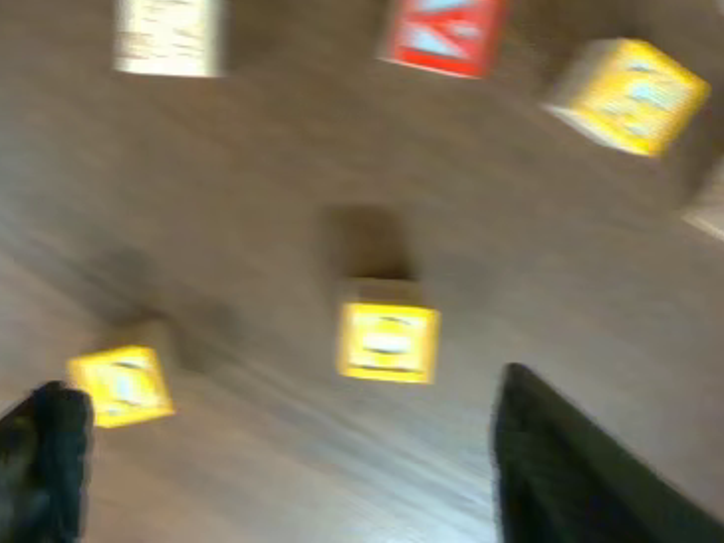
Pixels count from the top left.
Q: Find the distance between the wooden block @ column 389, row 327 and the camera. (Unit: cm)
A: 24.2 cm
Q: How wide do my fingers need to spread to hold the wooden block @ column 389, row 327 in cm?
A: 3.6 cm
